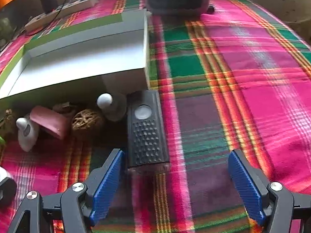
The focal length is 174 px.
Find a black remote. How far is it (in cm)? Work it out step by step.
Location: (146, 129)
Endpoints: (127, 130), (163, 125)
Span in the image = sqrt((163 - 127)^2 + (130 - 125)^2) = 36 px
Actual span ≈ 2.6 cm
Distance from the camera = focal length * actual span / span in the image = 174 * 2.6 / 36 = 12.6 cm
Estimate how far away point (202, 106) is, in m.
0.155
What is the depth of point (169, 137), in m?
0.138
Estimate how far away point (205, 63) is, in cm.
19.2
